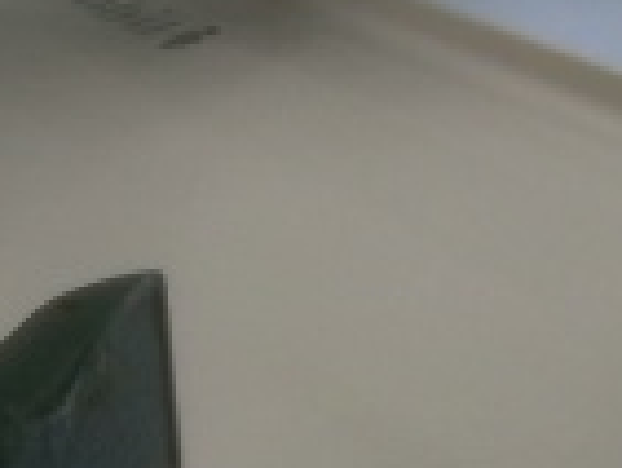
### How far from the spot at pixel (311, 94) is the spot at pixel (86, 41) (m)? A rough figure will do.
Somewhere around 0.08 m.

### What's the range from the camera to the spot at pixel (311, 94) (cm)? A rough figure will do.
Depth: 30 cm.

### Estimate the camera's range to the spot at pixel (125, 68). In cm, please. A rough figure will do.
It's 32 cm away.

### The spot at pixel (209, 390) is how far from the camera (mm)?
Roughly 215 mm.

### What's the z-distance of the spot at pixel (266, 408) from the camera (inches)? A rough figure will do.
I'd say 8 in.

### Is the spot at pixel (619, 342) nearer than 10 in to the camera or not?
Yes.

